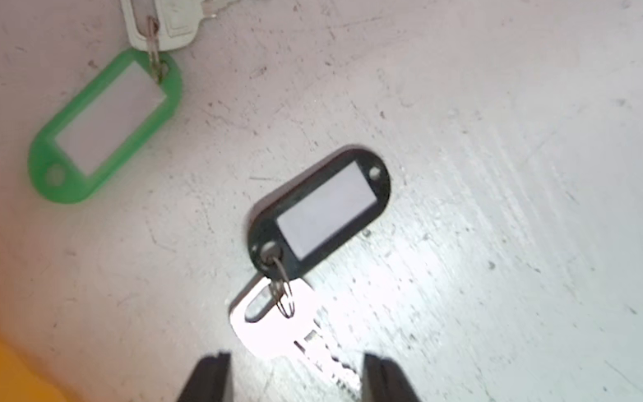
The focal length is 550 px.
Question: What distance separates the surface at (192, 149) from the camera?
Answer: The depth is 15.9 cm.

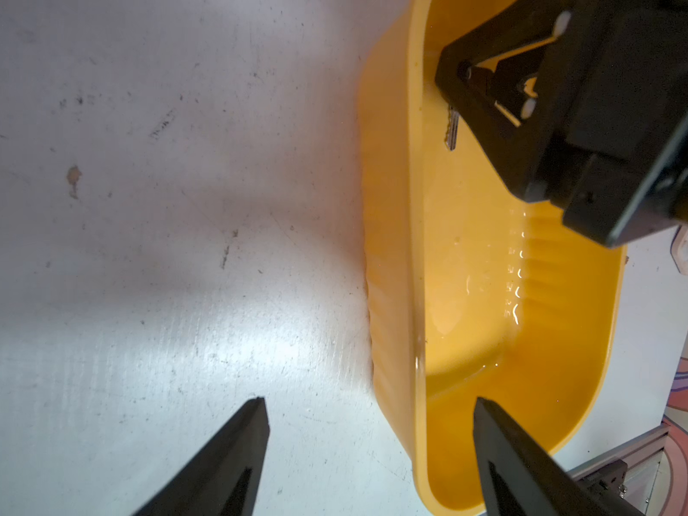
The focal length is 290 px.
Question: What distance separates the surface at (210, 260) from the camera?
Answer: The depth is 13.5 cm.

